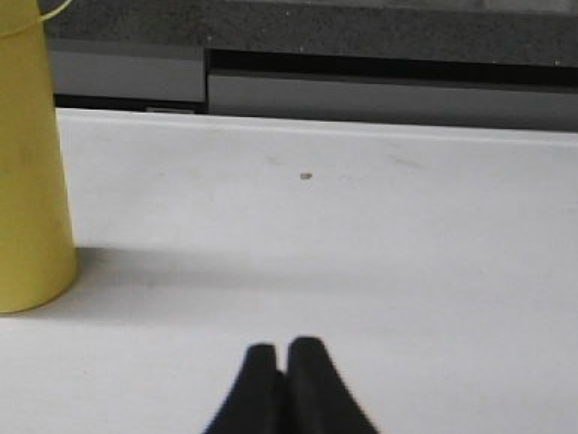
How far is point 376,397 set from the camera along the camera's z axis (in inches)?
13.26

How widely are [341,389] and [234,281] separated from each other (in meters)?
0.309

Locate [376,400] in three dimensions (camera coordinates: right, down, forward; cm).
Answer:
(3.9, 8.2, 33.5)

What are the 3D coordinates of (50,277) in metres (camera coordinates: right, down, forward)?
(-0.120, 0.030, 0.373)

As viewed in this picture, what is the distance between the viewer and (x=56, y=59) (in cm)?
57.7

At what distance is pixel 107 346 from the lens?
1.167 feet

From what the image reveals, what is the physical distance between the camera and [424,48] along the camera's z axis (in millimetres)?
540

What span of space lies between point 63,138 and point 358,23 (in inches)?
9.11

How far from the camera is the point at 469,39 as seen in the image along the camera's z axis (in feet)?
1.756

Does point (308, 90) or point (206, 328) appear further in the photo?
point (308, 90)

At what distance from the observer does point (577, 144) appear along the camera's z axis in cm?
55.9

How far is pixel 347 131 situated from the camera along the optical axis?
1.862 feet

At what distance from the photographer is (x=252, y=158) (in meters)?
0.527

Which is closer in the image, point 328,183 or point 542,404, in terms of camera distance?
point 542,404

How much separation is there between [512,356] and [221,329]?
14.2 centimetres

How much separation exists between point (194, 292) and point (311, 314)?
64mm

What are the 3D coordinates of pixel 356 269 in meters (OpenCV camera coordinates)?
(0.038, 0.030, 0.418)

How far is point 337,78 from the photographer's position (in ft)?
1.900

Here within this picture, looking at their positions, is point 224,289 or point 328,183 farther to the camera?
point 328,183

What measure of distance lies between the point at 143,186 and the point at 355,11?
19.7 cm

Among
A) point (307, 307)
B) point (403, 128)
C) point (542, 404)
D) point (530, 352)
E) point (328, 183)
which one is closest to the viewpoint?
point (542, 404)

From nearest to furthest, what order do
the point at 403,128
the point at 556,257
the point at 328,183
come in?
the point at 556,257, the point at 328,183, the point at 403,128

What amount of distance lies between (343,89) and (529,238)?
7.88 inches
